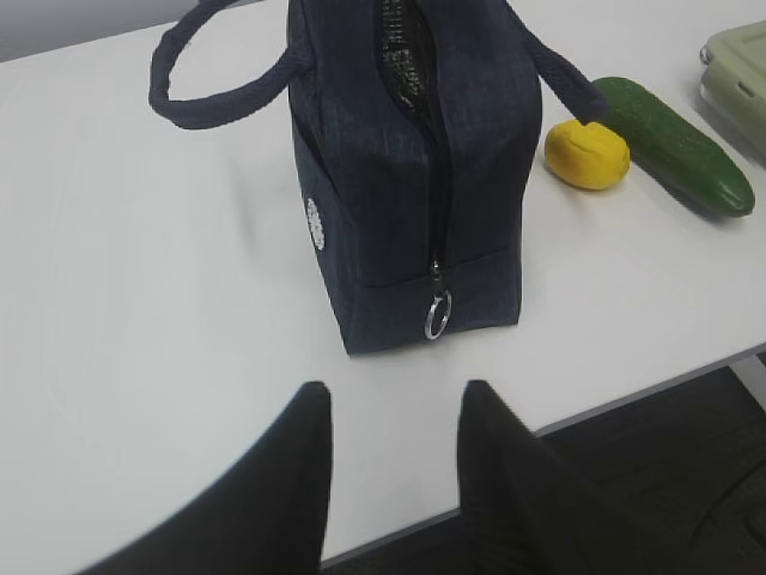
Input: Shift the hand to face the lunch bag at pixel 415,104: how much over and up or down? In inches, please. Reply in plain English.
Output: Lining the jaws up with the lunch bag requires a translation of 0.4 in to the right and 1.9 in up.
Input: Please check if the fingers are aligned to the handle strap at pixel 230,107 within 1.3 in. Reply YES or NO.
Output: NO
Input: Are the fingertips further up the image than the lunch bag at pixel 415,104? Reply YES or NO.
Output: NO.
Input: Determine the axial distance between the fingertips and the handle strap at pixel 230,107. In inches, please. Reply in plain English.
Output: The fingertips would come level with the handle strap at pixel 230,107 after a forward move of 6.7 in.
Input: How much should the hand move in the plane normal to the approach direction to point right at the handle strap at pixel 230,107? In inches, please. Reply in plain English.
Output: The sideways and vertical offset from the gripper's axis to the handle strap at pixel 230,107 is 2.8 in to the left and 1.8 in up.
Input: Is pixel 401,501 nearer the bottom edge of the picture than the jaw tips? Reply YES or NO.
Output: YES.
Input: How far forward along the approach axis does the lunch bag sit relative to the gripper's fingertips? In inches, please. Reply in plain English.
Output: The remaining forward travel before the fingers are even with the lunch bag is 6.2 in.
